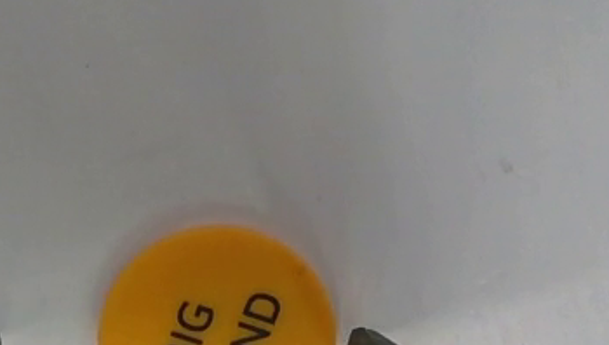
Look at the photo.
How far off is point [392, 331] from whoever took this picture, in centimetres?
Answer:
about 15.7 centimetres
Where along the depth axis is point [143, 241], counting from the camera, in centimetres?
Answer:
about 14.6 centimetres
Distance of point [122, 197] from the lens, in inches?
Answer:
about 5.6 inches
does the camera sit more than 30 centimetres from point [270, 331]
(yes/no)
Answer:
no
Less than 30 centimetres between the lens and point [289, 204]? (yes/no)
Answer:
yes
